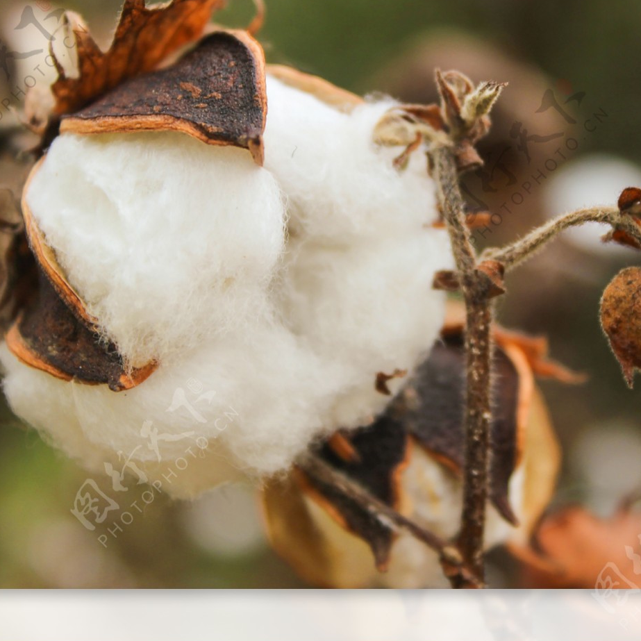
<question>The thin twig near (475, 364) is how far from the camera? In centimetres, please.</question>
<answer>about 20.1 centimetres</answer>
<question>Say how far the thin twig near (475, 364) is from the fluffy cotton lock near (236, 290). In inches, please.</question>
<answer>about 1.5 inches</answer>
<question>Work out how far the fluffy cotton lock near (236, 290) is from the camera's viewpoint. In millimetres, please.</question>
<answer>about 197 millimetres</answer>
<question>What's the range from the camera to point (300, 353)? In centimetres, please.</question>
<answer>about 21.1 centimetres</answer>
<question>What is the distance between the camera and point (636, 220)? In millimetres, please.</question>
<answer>about 189 millimetres</answer>
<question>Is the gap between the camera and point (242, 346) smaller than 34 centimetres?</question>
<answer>yes</answer>
